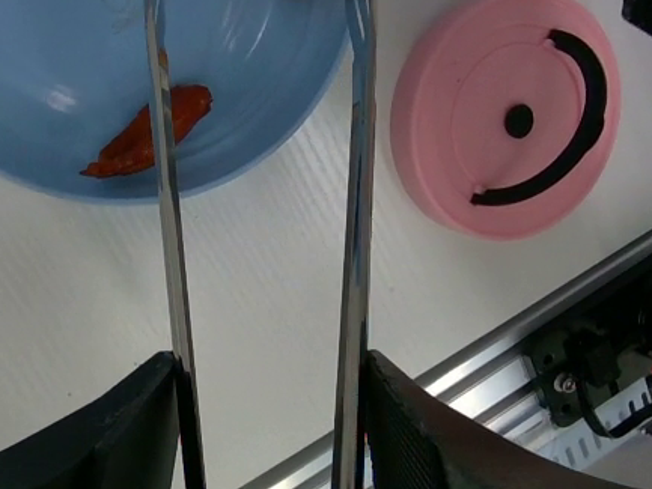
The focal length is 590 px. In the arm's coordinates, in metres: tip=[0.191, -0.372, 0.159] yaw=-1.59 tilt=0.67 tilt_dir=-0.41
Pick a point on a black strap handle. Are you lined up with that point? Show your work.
Black strap handle: at (565, 41)
Spot straight below the gripper: (185, 259)
Error right in the picture ~ 0.184 m
Error up in the picture ~ 0.101 m
Picture right, in the arm's axes = (cos(yaw), sin(yaw)) = (cos(-1.59), sin(-1.59)) = (-0.019, -1.000)
Picture up, in the arm's axes = (-sin(yaw), cos(yaw)) = (1.000, -0.019)
Move = error right * picture right + error up * picture up = 0.184 * (-0.019, -1.000) + 0.101 * (1.000, -0.019) = (0.098, -0.186) m
Target = tip + move = (0.191, -0.372) + (0.098, -0.186) = (0.289, -0.558) m
Length of the move = sqrt(0.098**2 + (-0.186)**2) = 0.210 m
Lined up (within 0.02 m)? 0.210 >= 0.02, so no
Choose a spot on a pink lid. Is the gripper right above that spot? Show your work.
Pink lid: at (508, 92)
Spot straight below the gripper: (185, 259)
Error right in the picture ~ 0.160 m
Error up in the picture ~ 0.077 m
Picture right, in the arm's axes = (cos(yaw), sin(yaw)) = (cos(-1.59), sin(-1.59)) = (-0.019, -1.000)
Picture up, in the arm's axes = (-sin(yaw), cos(yaw)) = (1.000, -0.019)
Move = error right * picture right + error up * picture up = 0.160 * (-0.019, -1.000) + 0.077 * (1.000, -0.019) = (0.074, -0.161) m
Target = tip + move = (0.191, -0.372) + (0.074, -0.161) = (0.265, -0.533) m
Length of the move = sqrt(0.074**2 + (-0.161)**2) = 0.177 m
Lined up (within 0.02 m)? 0.177 >= 0.02, so no
